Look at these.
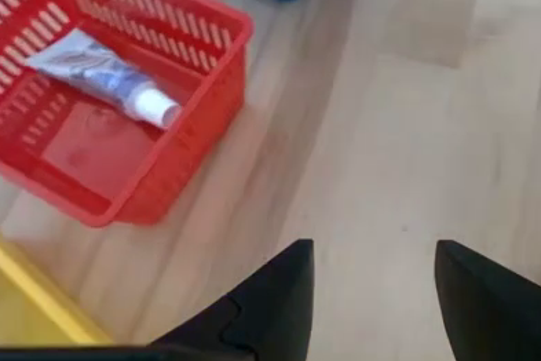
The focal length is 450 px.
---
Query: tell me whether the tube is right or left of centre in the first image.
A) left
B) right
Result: A)
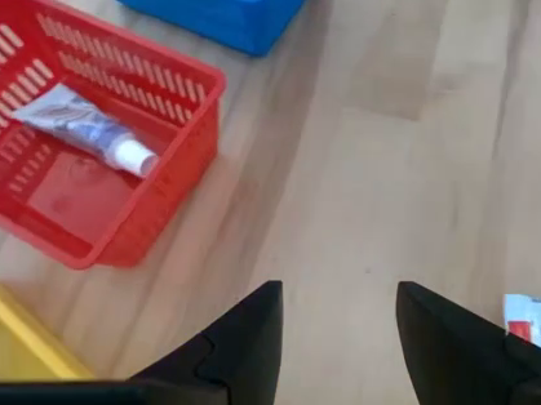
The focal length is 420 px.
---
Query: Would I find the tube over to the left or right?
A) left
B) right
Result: A)
